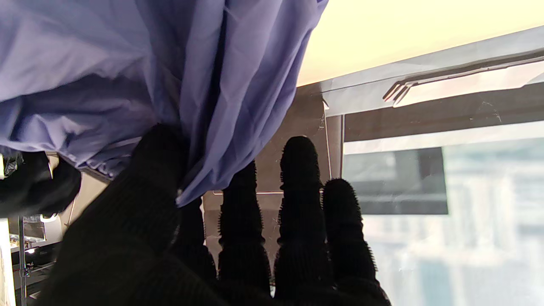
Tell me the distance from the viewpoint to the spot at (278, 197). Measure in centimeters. 51.6 cm
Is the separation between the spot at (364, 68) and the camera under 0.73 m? yes
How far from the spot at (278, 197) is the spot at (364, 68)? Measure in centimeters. 30.8 cm
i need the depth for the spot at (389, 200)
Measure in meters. 0.415 m
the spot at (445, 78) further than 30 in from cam no
